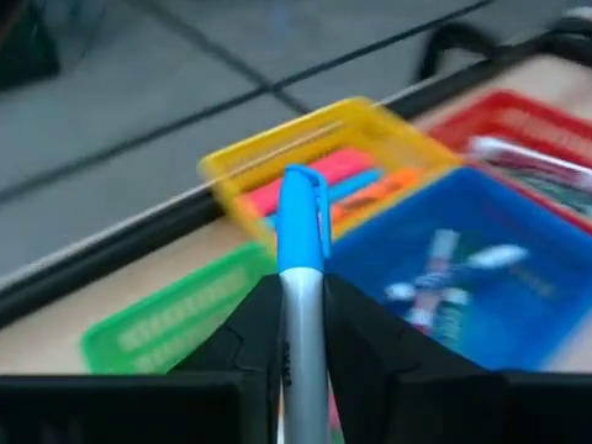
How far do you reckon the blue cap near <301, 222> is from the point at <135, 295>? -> approx. 20.3 centimetres
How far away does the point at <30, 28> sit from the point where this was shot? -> approx. 211.8 centimetres
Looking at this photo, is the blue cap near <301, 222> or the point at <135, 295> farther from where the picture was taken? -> the point at <135, 295>
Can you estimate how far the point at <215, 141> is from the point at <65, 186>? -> approx. 66.0 centimetres
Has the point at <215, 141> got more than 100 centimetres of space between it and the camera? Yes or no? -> yes
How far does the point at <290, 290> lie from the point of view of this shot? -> approx. 10.2 centimetres
